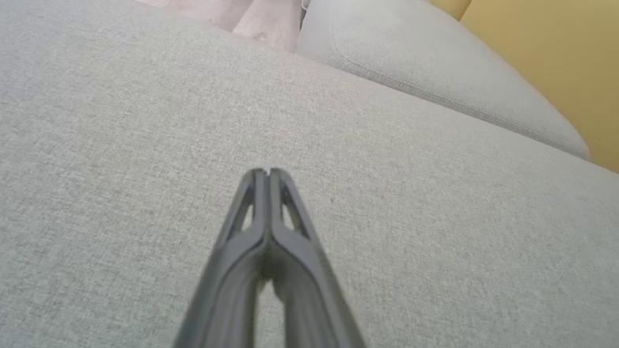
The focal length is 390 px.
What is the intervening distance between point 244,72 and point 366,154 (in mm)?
135

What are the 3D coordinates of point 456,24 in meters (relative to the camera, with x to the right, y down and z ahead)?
(0.471, -0.483, 1.274)

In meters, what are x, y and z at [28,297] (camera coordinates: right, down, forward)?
(-0.111, 0.050, 0.143)

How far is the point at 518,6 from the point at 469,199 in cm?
122.6

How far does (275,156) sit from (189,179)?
6.5 cm

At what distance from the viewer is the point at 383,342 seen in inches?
7.57

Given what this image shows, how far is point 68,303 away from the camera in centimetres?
14.8

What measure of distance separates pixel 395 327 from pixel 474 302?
0.06 m

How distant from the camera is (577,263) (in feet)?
0.98

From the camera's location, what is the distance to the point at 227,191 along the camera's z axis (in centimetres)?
22.0

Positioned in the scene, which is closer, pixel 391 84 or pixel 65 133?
pixel 65 133

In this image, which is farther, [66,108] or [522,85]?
[522,85]

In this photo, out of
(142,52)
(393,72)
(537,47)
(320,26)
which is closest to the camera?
(142,52)

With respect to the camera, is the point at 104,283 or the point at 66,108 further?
the point at 66,108

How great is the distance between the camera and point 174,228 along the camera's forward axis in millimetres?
190

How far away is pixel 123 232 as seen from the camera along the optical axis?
0.18 metres

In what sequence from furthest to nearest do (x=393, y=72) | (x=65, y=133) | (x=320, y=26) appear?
(x=320, y=26), (x=393, y=72), (x=65, y=133)

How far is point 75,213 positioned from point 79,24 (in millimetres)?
228

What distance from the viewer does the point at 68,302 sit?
14.8 cm

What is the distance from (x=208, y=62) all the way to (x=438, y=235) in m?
0.23

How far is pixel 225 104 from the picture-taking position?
0.944ft

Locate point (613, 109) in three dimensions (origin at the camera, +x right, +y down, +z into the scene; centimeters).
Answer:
(61.4, -13.2, 83.0)

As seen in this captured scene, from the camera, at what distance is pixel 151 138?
230 mm
